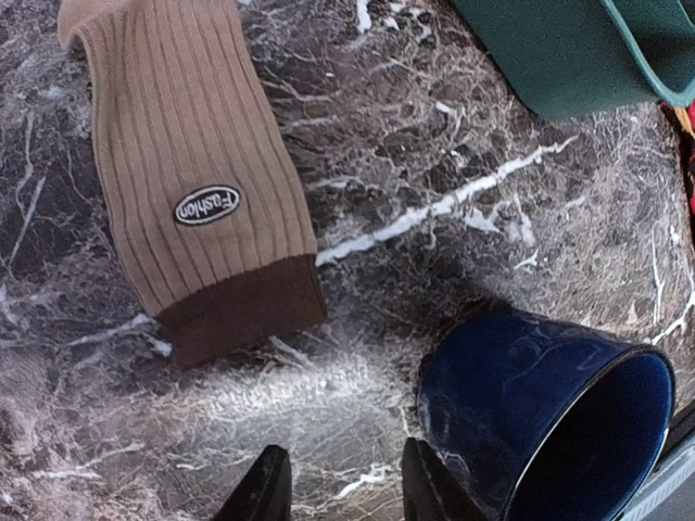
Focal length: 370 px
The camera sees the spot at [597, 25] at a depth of 3.5 inches.
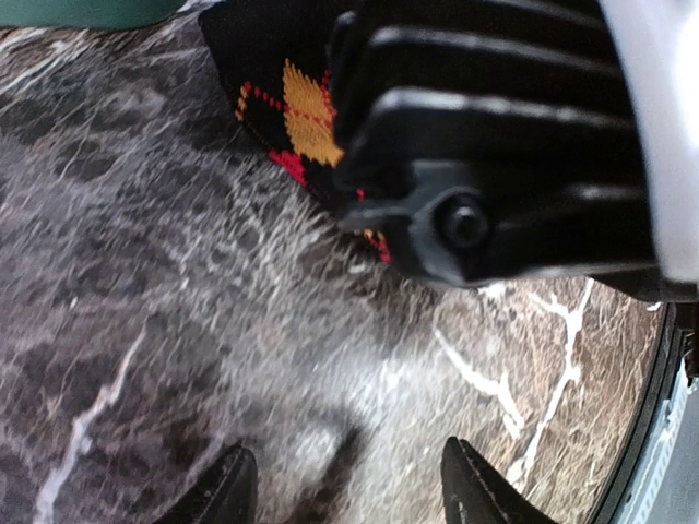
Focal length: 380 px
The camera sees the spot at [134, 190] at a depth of 3.8 inches.
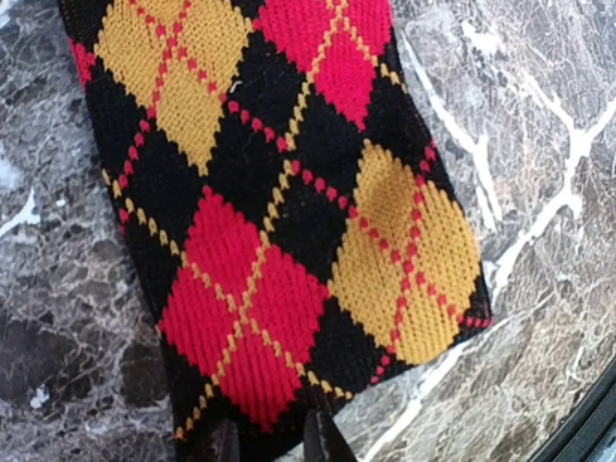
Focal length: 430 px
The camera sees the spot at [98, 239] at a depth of 3.8 inches.
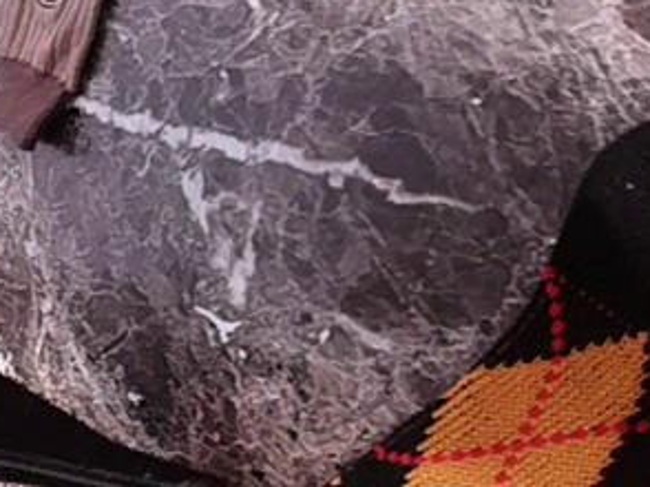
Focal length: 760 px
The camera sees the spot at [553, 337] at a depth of 5.2 inches.
